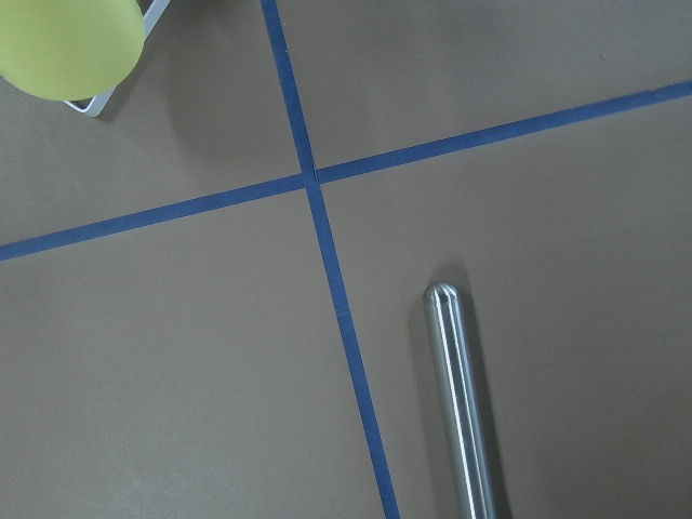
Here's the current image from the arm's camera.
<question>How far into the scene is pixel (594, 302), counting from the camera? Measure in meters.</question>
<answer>Roughly 0.338 m</answer>
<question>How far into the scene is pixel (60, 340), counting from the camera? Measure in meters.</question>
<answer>Roughly 0.338 m</answer>
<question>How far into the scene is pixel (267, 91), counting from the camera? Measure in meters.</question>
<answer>Roughly 0.328 m</answer>
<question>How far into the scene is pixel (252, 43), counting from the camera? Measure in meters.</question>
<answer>Roughly 0.327 m</answer>
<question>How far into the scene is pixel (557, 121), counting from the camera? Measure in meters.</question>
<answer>Roughly 0.331 m</answer>
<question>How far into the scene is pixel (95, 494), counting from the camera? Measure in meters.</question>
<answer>Roughly 0.344 m</answer>
